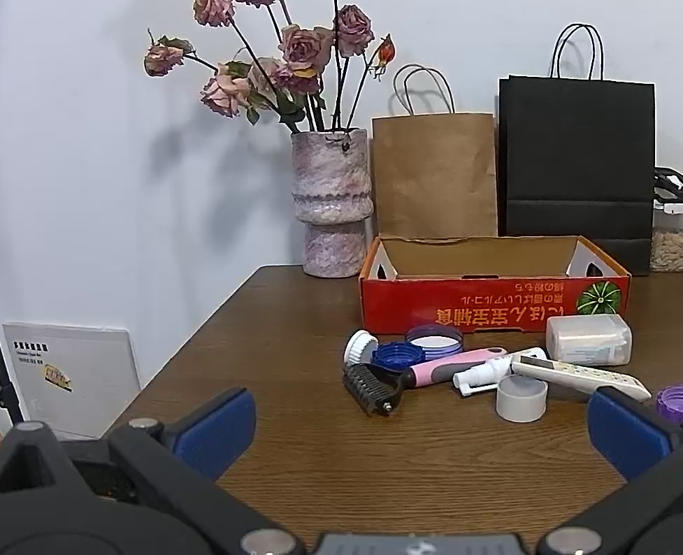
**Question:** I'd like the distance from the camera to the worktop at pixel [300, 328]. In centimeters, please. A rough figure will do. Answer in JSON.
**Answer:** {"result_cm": 67}

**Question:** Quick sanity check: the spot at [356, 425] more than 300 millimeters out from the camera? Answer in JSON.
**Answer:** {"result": true}

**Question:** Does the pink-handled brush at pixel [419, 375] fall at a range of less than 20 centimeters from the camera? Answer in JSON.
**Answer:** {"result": false}

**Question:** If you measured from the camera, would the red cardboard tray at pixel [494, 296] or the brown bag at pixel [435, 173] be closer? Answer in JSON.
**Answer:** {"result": "red cardboard tray"}

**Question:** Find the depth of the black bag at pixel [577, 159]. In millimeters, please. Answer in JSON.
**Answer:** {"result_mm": 762}

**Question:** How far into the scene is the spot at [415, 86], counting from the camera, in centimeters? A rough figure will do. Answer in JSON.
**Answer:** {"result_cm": 88}

